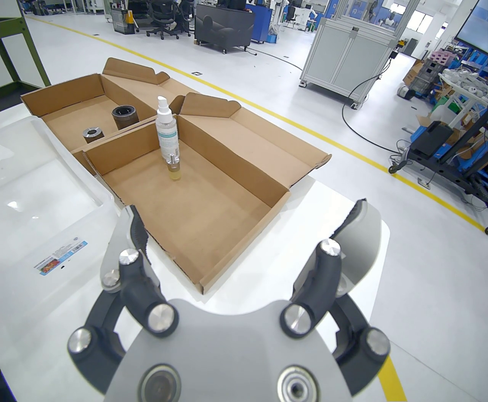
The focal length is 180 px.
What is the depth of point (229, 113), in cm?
57.8
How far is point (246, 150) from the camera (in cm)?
40.8
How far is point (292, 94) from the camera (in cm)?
242.6
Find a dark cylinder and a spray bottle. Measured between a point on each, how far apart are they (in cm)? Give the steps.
Dark cylinder: at (124, 115), depth: about 39.7 cm
Spray bottle: at (167, 130), depth: about 36.1 cm
Difference in the image plane: about 12.1 cm
Depth difference = 39.7 - 36.1 = 3.6 cm
Total distance = sqrt(difference in the image plane^2 + depth difference^2) = sqrt(12.1^2 + 3.6^2) = 12.6 cm
